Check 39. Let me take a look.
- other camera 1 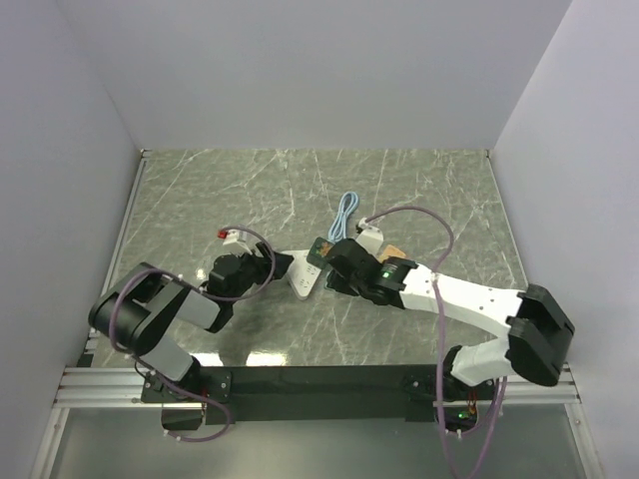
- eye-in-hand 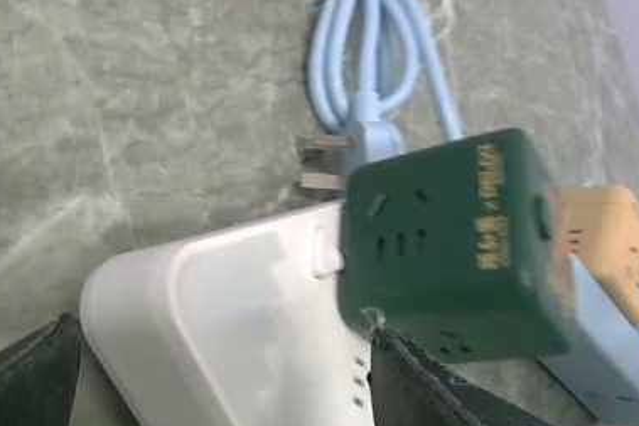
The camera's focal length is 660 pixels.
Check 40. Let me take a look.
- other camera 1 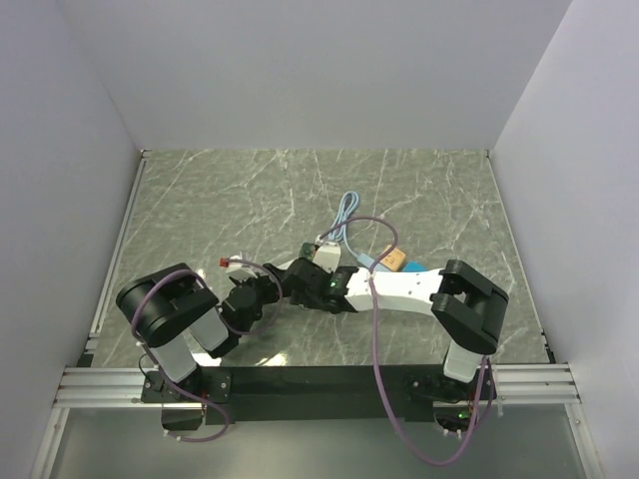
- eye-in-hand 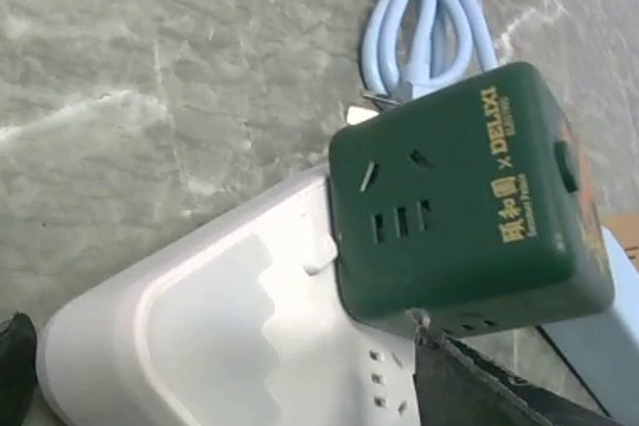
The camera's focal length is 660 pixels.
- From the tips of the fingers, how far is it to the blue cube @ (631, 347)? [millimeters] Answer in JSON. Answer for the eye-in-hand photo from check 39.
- {"result_mm": 279}
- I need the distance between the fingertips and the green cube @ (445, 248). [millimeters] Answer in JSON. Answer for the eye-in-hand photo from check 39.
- {"result_mm": 73}
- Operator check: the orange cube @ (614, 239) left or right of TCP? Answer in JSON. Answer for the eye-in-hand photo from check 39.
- {"result": "right"}
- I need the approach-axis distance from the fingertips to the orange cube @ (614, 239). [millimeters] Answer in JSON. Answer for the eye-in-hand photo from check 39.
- {"result_mm": 133}
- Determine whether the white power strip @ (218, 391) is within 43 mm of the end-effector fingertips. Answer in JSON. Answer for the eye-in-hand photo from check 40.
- {"result": true}
